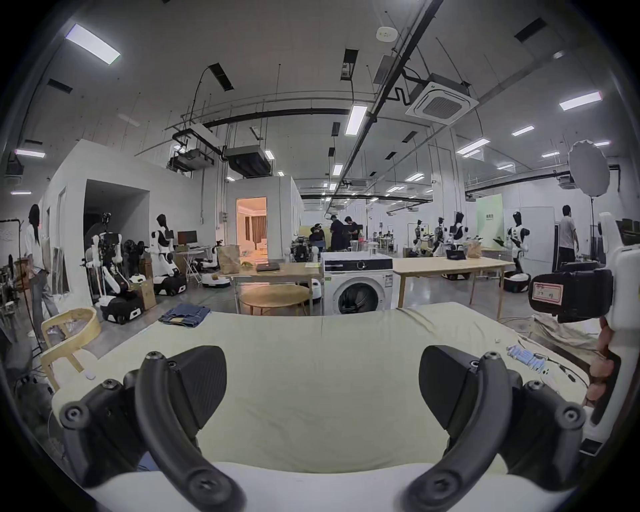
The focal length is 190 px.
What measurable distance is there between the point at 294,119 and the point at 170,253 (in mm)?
5639

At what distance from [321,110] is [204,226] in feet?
15.770

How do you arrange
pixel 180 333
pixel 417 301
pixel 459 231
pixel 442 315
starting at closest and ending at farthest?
1. pixel 180 333
2. pixel 442 315
3. pixel 417 301
4. pixel 459 231

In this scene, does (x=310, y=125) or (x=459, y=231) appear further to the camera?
(x=310, y=125)

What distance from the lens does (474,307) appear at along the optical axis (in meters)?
2.116

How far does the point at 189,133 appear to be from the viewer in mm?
3067

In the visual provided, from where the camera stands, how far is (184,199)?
467.1 centimetres

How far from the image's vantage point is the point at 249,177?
601.7 centimetres

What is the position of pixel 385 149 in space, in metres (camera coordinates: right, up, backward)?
(3.055, 5.043, -7.654)

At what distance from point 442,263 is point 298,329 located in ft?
5.555

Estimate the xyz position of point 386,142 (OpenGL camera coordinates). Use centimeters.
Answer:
(288.0, 499.8, -702.4)

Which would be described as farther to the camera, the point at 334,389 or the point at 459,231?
the point at 459,231

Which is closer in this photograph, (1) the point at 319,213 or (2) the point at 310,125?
(2) the point at 310,125

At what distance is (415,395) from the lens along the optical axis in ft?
1.407

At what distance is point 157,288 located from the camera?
8.764 feet

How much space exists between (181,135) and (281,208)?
3907 millimetres

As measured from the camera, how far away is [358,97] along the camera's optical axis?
3259mm

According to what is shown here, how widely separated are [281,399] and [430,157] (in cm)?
795.9

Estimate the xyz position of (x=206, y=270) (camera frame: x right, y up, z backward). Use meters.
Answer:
(-2.457, -0.306, -3.644)

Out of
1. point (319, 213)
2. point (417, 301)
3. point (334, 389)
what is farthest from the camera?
point (319, 213)

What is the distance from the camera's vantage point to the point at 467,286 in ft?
10.194

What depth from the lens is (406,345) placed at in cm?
71.5

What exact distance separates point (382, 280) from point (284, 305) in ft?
2.855
